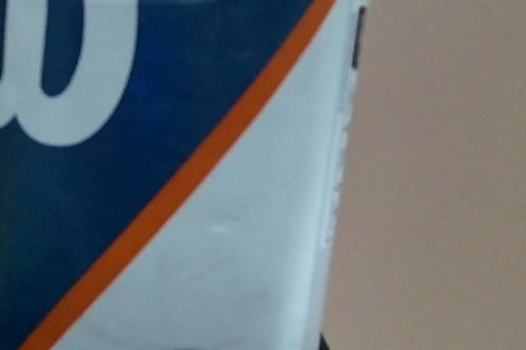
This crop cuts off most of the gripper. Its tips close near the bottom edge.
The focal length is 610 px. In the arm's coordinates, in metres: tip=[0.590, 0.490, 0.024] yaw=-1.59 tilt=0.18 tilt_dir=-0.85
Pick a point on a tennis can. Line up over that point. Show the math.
Tennis can: pixel (174, 130)
Where the gripper would land: (135, 338)
Offset right in the image ≈ 0.000 m
Offset up in the image ≈ 0.057 m
Image right, in the arm's axes = (cos(yaw), sin(yaw)) = (cos(-1.59), sin(-1.59)) = (-0.019, -1.000)
Image up, in the arm's axes = (-sin(yaw), cos(yaw)) = (1.000, -0.019)
Move = offset right * image right + offset up * image up = 0.000 * (-0.019, -1.000) + 0.057 * (1.000, -0.019) = (0.057, -0.001) m
Goal = tip + move = (0.590, 0.490) + (0.057, -0.001) = (0.647, 0.489) m
Length of the move = sqrt(0.057^2 + (-0.001)^2) = 0.057 m
Already lined up (within 0.02 m)? 0.057 >= 0.02, so no
